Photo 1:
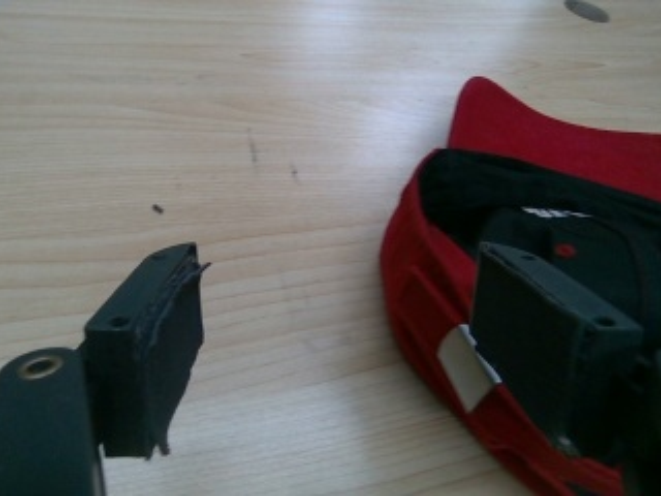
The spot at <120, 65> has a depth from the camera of 28 cm.
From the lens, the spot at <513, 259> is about 9 cm away.
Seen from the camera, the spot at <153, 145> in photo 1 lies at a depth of 24 cm.
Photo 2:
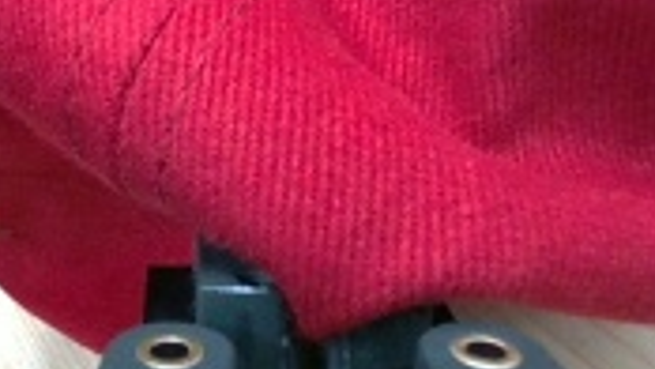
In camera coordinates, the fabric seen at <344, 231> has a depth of 8 cm.
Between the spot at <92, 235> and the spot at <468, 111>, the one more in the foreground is the spot at <468, 111>.
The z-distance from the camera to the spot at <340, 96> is 9 cm.
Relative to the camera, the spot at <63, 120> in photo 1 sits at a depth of 24 cm.
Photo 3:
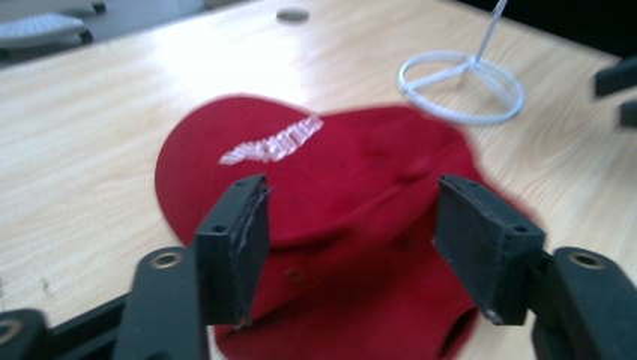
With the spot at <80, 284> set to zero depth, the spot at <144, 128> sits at 10 cm.
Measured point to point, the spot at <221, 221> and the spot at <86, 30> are 201 cm apart.
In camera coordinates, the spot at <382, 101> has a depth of 35 cm.
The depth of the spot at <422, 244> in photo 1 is 18 cm.
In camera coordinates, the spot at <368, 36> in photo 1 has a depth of 37 cm.
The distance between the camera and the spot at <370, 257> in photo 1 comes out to 23 cm.
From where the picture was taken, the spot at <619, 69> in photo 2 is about 9 cm away.
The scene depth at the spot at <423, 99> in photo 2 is 9 cm.
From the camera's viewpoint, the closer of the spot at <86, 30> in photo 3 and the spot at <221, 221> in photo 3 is the spot at <221, 221> in photo 3.
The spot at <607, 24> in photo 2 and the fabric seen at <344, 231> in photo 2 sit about 4 cm from each other.
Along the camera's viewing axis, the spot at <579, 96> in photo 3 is 37 cm out.
